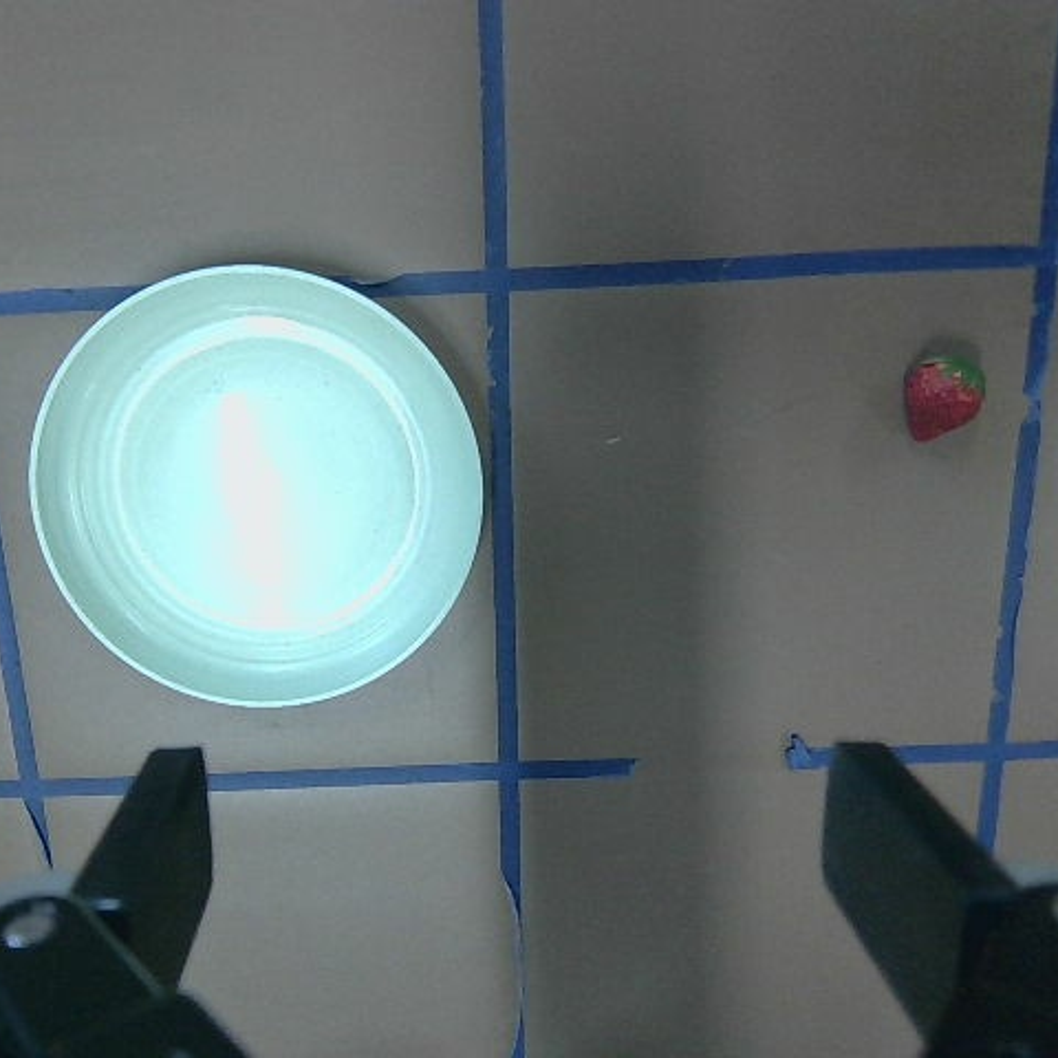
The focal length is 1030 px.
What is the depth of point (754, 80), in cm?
42.7
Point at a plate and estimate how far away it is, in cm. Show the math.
Position in the image: (258, 468)
Edges: (29, 486), (481, 486)
Span in pixels = 481 − 29 = 452 px
Actual span ≈ 19.7 cm
Distance from the camera = focal length × actual span / span in pixels = 1030 × 19.7 / 452 = 44.9 cm
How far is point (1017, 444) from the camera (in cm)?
46.8
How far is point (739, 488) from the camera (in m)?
0.474
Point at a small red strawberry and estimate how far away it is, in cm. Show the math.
Position in the image: (944, 386)
Edges: (944, 358), (944, 433)
Span in pixels = 433 − 358 = 75 px
Actual span ≈ 3.2 cm
Distance from the camera = focal length × actual span / span in pixels = 1030 × 3.2 / 75 = 43.9 cm
